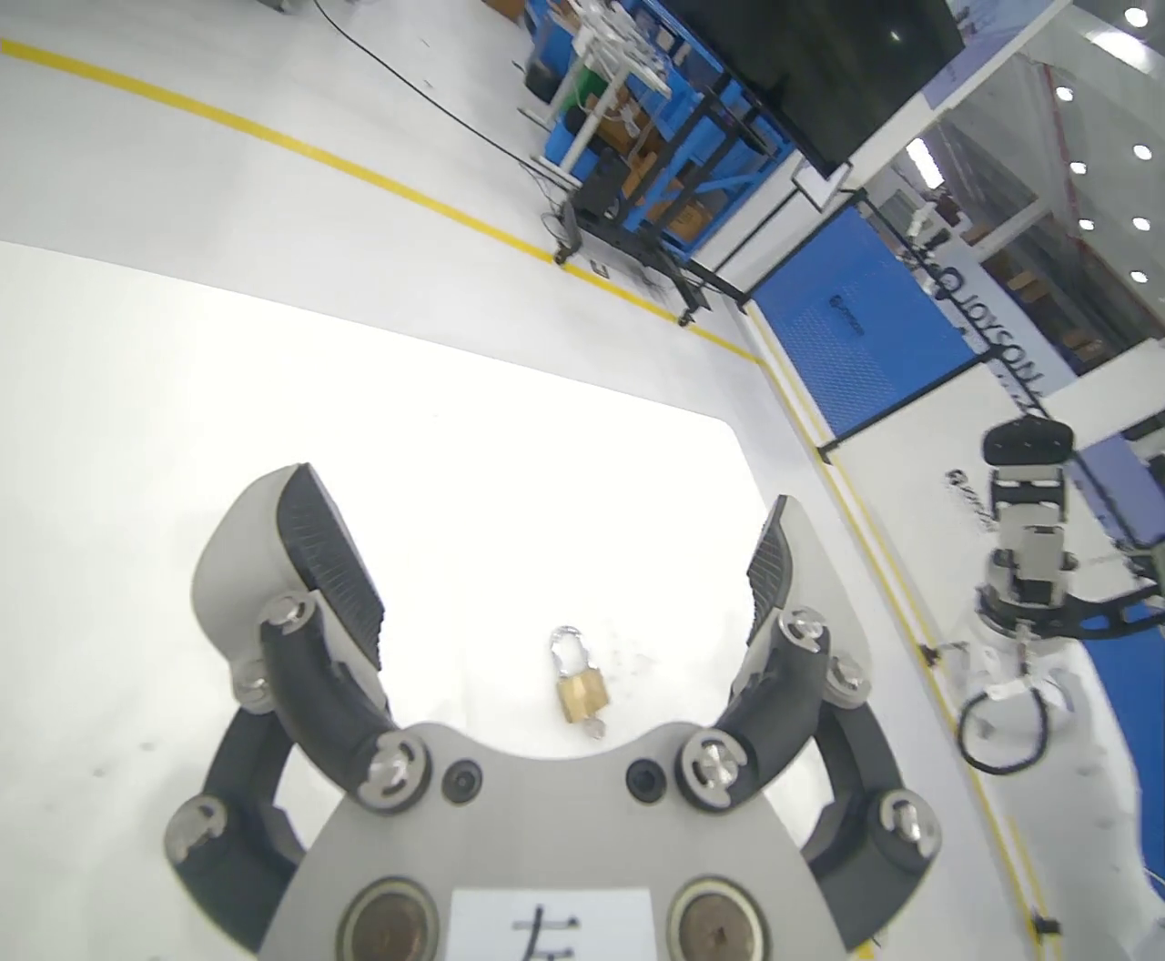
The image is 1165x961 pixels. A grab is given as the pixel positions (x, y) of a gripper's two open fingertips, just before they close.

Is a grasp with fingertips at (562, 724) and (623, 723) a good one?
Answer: No

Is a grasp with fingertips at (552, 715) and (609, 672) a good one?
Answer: Yes

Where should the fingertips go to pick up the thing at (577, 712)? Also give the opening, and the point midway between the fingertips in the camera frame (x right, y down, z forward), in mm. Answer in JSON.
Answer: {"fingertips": [[565, 661], [598, 723]], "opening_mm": 60, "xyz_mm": [14, 186, 382]}

